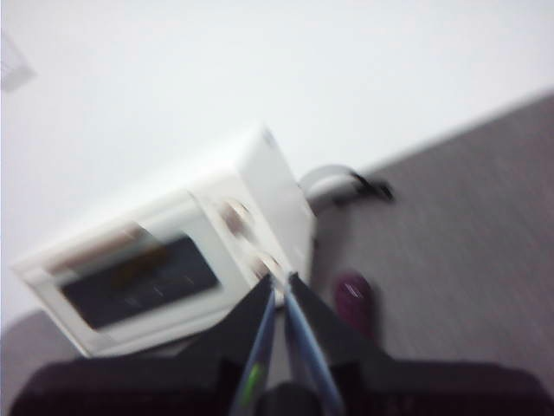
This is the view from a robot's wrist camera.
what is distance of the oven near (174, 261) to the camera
487 millimeters
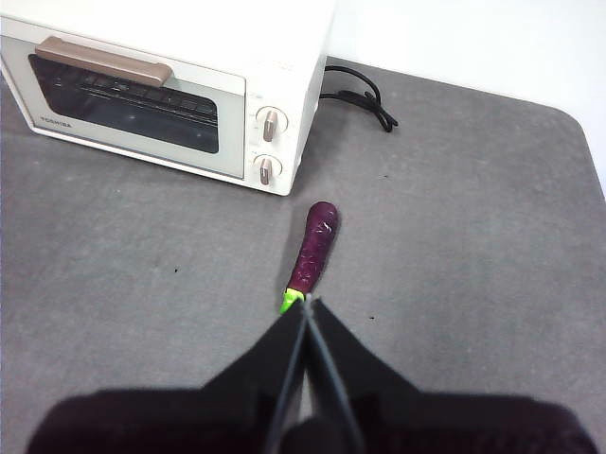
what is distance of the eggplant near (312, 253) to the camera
529 millimeters
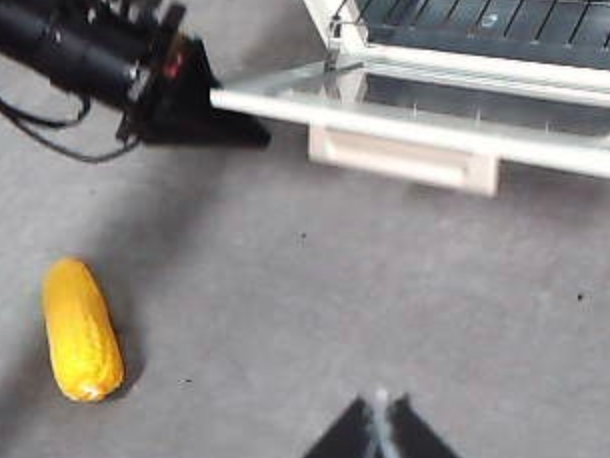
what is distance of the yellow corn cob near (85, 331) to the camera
658 millimeters
